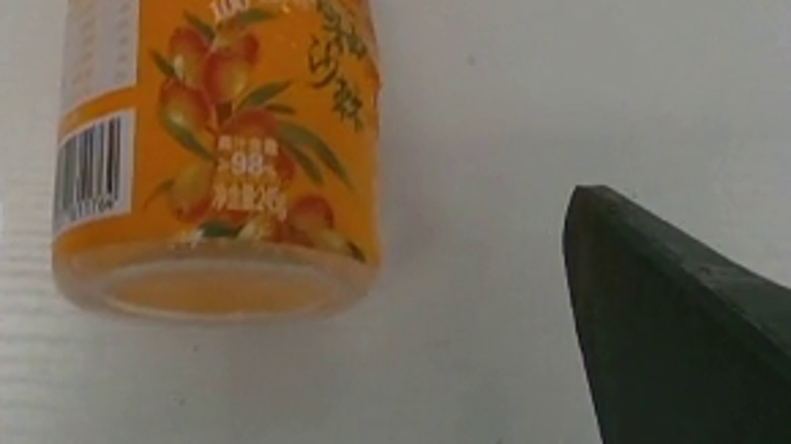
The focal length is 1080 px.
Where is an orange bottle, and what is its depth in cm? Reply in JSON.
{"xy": [219, 123], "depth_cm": 18.6}
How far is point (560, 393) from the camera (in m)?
0.251
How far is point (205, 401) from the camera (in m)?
0.246
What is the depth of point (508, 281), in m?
0.255
